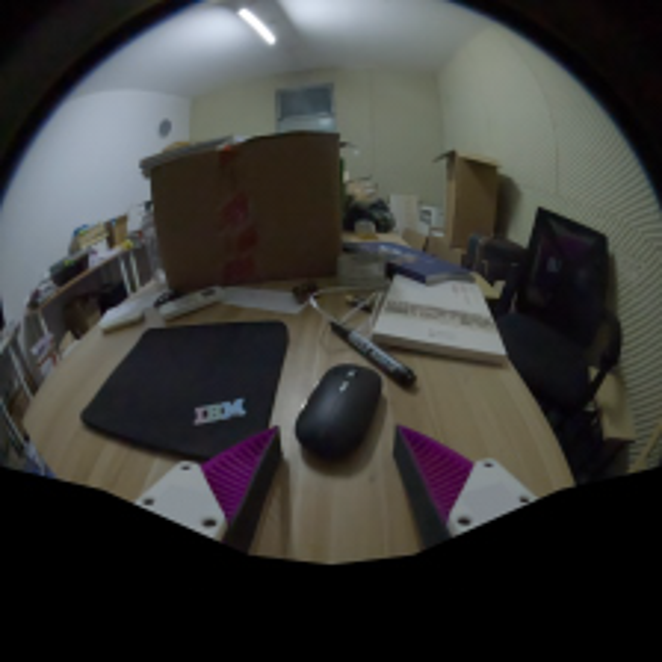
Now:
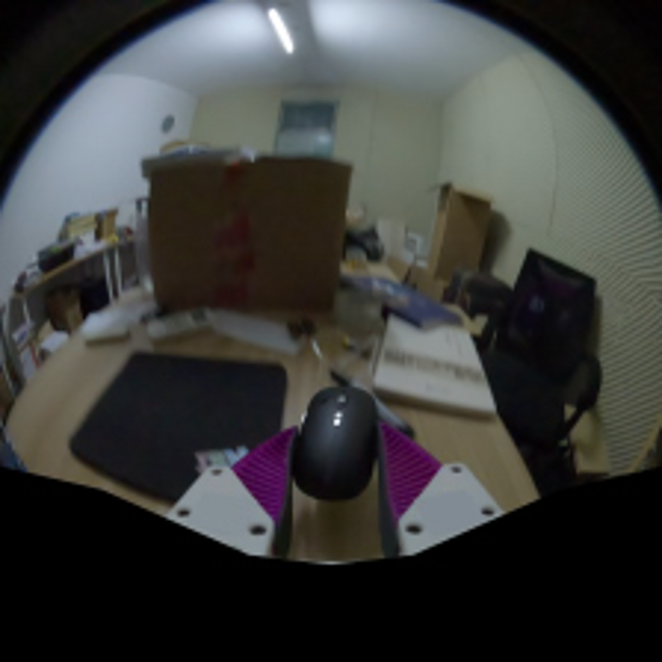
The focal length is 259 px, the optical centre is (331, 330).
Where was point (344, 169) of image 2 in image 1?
[330, 138]
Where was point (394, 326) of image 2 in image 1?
[399, 283]
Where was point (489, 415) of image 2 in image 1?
[499, 359]
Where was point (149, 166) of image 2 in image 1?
[147, 165]
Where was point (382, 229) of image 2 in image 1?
[395, 203]
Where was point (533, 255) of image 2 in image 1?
[542, 213]
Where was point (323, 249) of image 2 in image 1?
[321, 216]
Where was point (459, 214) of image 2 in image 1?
[468, 181]
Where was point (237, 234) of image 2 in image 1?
[238, 212]
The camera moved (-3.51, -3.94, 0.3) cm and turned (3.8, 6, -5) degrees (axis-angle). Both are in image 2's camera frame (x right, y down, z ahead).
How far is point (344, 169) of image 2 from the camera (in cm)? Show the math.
In image 1: (330, 138)
Lens distortion: too large to triangulate
Depth by eye ≈ 40.5 cm
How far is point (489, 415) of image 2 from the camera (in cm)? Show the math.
In image 1: (499, 359)
Lens distortion: too large to triangulate
Depth by eye ≈ 27.6 cm
